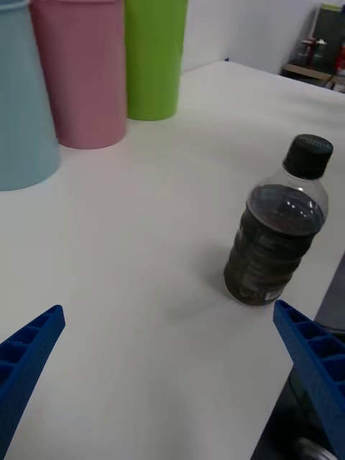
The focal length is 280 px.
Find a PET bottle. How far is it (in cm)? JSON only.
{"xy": [280, 233], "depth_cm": 23.5}
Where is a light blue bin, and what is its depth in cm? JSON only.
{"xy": [21, 100], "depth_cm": 36.2}
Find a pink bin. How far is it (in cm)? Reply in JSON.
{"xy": [83, 72], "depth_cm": 42.9}
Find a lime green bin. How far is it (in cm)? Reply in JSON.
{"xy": [154, 57], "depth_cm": 53.5}
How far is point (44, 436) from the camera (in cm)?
22.3
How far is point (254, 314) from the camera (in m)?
0.309
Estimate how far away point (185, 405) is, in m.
0.243
